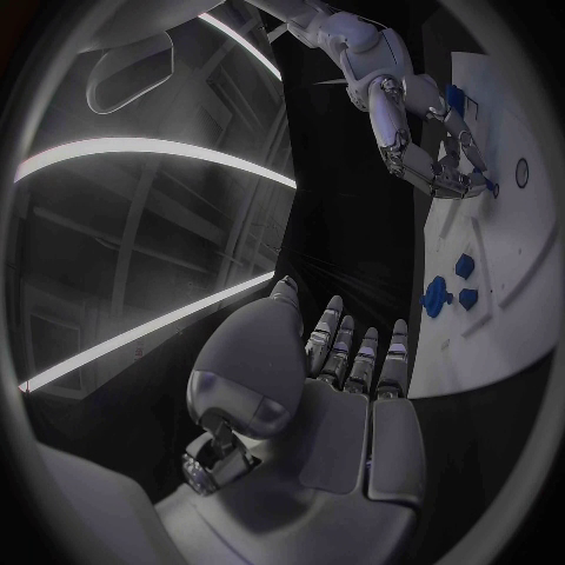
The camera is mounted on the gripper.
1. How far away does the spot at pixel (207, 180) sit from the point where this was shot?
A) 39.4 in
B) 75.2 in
B
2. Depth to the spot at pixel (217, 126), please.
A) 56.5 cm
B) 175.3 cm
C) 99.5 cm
B
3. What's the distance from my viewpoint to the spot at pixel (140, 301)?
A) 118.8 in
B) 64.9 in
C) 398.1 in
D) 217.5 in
B
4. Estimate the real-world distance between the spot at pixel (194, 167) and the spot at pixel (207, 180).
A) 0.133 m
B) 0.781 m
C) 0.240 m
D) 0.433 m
C
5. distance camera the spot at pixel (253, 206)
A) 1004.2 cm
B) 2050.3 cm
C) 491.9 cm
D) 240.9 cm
D
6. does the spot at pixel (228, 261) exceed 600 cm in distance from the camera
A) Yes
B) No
B
